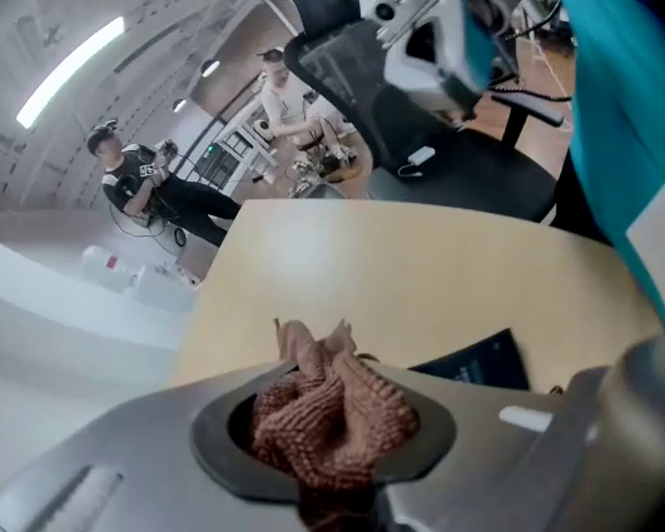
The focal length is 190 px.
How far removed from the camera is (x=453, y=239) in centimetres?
21.7

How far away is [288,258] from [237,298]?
6.00 inches

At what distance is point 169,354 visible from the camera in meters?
0.67

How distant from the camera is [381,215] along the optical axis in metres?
0.28

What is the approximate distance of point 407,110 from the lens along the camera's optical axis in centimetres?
51.1

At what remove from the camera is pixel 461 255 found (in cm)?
20.7

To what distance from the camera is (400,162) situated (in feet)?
2.10

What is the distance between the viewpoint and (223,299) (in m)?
0.40

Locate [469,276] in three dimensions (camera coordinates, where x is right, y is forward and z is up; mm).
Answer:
(156, 195, -11)

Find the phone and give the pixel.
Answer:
(477, 359)

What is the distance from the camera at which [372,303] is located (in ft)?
0.78

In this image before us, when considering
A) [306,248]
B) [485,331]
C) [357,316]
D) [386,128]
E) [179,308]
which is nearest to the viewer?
[485,331]

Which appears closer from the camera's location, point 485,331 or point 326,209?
point 485,331

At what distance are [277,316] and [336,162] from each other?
5.294ft

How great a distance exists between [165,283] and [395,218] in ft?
4.92

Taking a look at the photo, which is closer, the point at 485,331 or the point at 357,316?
the point at 485,331

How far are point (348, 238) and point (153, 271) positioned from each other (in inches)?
56.02

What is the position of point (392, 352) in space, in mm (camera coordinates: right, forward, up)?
(70, 204, -98)
